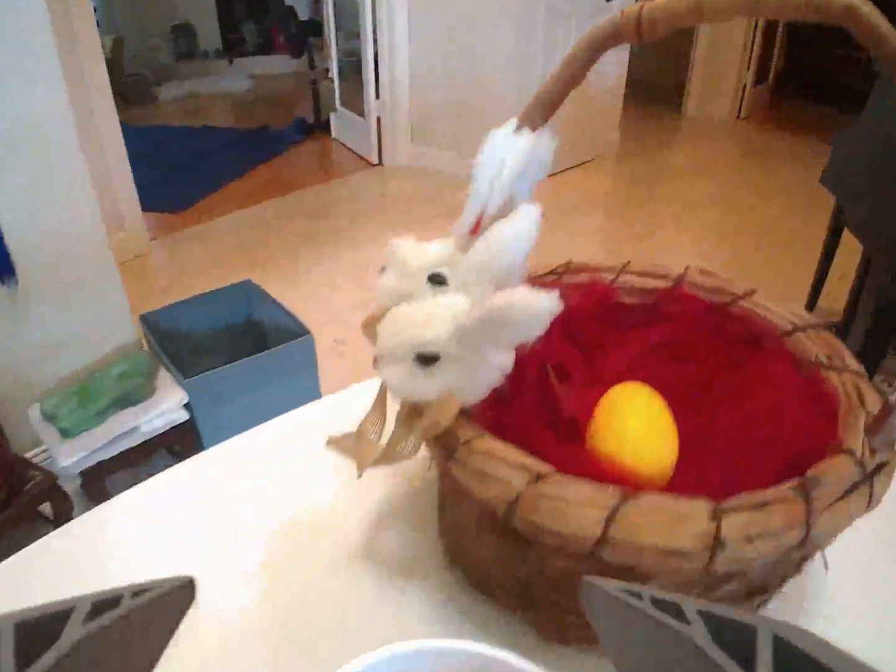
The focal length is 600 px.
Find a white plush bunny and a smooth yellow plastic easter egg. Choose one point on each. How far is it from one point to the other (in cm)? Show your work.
White plush bunny: pixel (450, 341), depth ≈ 24.3 cm
Smooth yellow plastic easter egg: pixel (631, 431), depth ≈ 25.4 cm
Difference across the image ≈ 8.7 cm
Depth difference = 25.4 − 24.3 = 1.1 cm
Total distance = √(difference across the image² + depth difference²) = √(8.7² + 1.1²) = 8.8 cm
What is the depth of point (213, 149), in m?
3.814
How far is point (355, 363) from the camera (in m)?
1.929
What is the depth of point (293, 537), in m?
0.371
